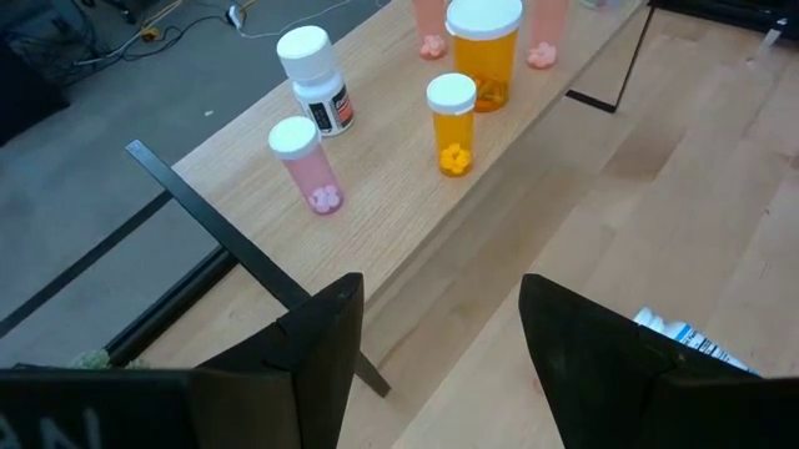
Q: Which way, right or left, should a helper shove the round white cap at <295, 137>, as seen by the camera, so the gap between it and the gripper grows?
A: left
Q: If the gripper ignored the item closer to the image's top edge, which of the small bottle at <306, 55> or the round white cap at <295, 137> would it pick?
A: the round white cap
